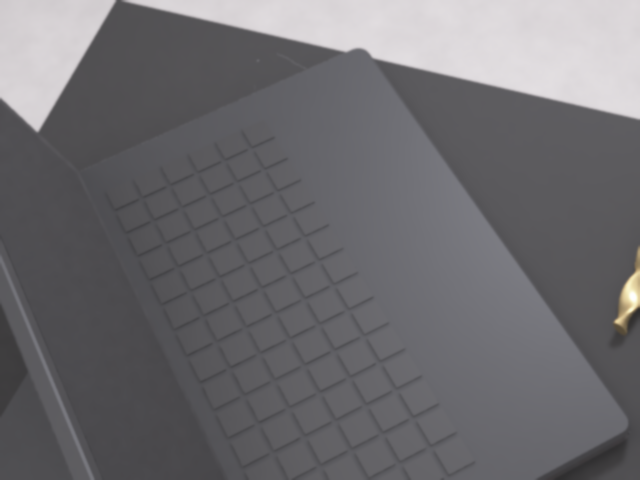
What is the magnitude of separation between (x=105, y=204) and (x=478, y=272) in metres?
0.235

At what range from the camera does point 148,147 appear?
72.9cm

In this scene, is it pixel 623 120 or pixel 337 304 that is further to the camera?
pixel 623 120

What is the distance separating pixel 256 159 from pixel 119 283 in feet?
0.425

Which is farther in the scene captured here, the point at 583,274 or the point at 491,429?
the point at 583,274

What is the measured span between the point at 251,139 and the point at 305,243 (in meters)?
0.086

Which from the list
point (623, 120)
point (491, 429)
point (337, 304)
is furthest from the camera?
point (623, 120)

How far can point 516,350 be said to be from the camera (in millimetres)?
635

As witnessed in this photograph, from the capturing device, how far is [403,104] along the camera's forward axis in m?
0.730

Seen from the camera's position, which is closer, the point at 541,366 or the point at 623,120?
the point at 541,366

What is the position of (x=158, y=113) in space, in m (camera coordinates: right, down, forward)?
(-0.109, -0.085, 0.761)

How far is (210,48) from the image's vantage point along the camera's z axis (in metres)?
0.787

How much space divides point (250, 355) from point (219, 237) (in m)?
0.083

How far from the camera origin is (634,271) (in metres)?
0.671

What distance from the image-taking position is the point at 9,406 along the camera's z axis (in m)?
0.655

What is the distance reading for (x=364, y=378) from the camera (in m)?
0.632

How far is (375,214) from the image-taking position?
0.688m

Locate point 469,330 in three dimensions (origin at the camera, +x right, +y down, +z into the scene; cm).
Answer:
(8.5, 5.2, 64.3)

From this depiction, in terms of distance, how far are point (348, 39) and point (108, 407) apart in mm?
1323

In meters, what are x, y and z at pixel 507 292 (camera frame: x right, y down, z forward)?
(0.108, 0.030, 0.654)

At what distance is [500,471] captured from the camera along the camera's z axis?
59.9cm

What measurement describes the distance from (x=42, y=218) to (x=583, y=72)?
1.250 meters

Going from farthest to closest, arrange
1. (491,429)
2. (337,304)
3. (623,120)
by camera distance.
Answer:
(623,120)
(337,304)
(491,429)
